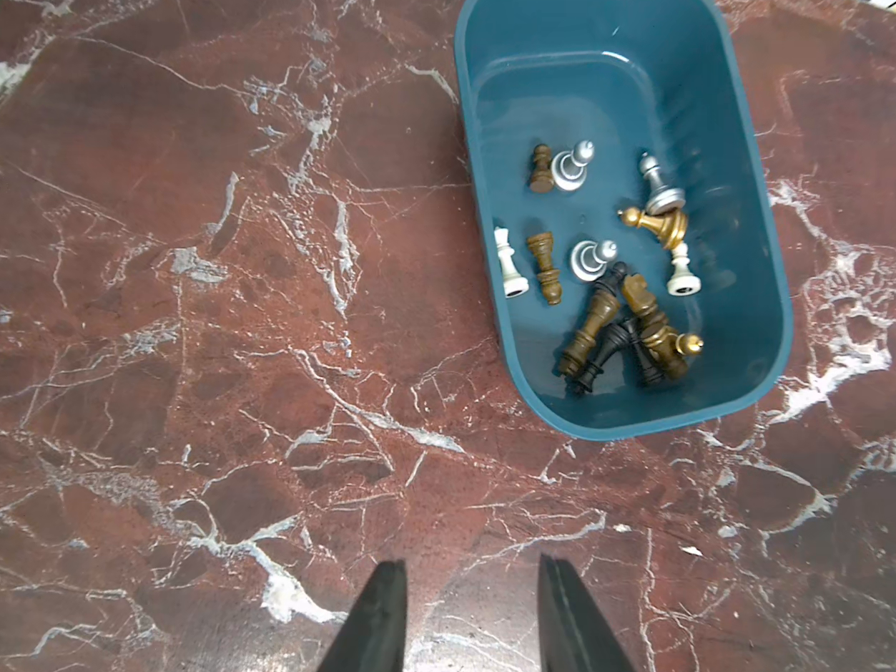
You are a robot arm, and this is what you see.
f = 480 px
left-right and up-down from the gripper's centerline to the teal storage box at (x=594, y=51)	Right: 9 centimeters / up: 9 centimeters
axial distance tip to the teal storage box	31 centimeters
